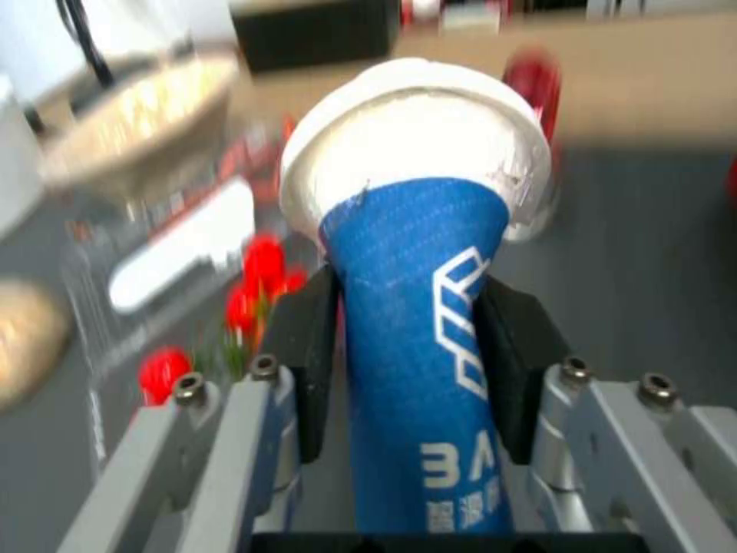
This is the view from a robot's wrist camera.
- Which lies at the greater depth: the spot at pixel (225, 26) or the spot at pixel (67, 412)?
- The spot at pixel (225, 26) is further away.
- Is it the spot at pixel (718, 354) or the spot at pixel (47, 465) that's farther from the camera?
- That would be the spot at pixel (47, 465).
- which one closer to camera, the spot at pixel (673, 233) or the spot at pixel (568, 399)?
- It's the spot at pixel (568, 399).
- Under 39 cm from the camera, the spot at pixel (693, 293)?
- yes
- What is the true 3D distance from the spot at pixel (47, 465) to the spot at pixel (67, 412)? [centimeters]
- Just about 3.6 cm.
